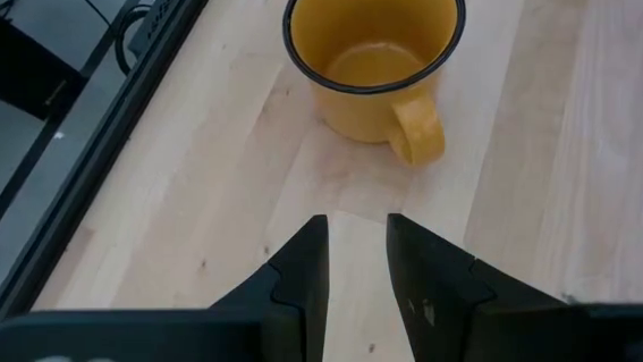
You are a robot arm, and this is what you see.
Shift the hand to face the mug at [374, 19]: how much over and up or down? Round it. right by 3 cm, up by 6 cm
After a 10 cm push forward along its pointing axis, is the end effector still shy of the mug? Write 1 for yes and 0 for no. 1
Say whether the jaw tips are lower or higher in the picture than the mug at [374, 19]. lower
